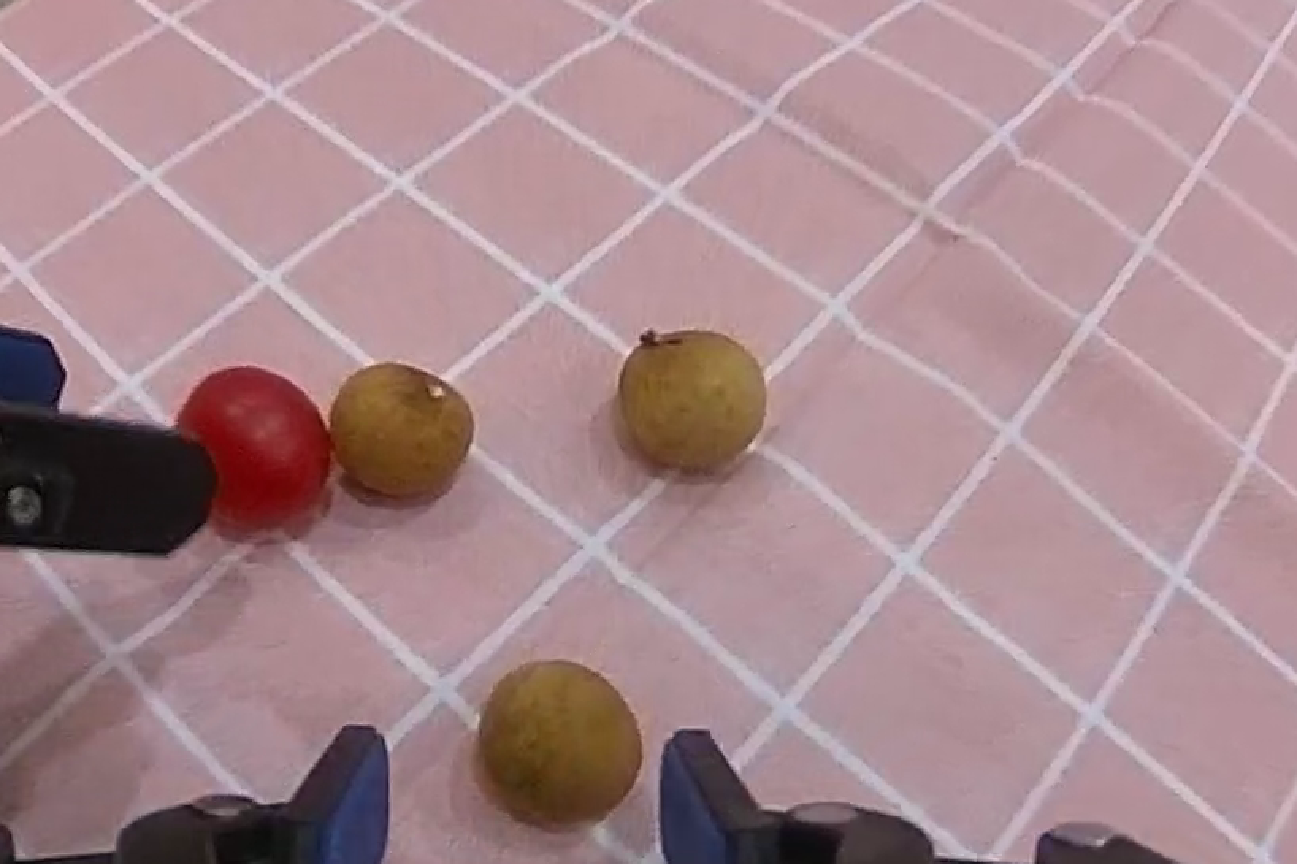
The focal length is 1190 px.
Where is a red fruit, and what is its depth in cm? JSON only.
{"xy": [259, 427], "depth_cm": 20.6}
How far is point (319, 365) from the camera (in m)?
0.238
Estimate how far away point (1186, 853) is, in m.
0.188
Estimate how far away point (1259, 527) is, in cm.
22.1
